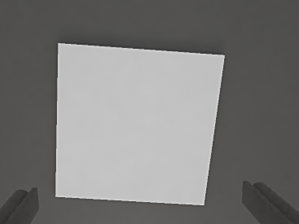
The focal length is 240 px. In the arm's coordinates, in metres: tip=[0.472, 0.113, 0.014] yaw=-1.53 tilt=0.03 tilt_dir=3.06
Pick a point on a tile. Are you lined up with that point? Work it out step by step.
Tile: at (135, 123)
Going straight down, the gripper lands at: (135, 144)
Error right in the image ~ 0.001 m
Error up in the image ~ 0.015 m
Image right, in the arm's axes = (cos(yaw), sin(yaw)) = (cos(-1.53), sin(-1.53)) = (0.041, -0.999)
Image up, in the arm's axes = (-sin(yaw), cos(yaw)) = (0.999, 0.041)
Move = error right * image right + error up * image up = 0.001 * (0.041, -0.999) + 0.015 * (0.999, 0.041) = (0.015, 0.000) m
Goal = tip + move = (0.472, 0.113) + (0.015, 0.000) = (0.487, 0.113) m
Distance to move = sqrt(0.015**2 + 0.000**2) = 0.015 m
Lined up (within 0.02 m)? 0.015 < 0.02, so yes
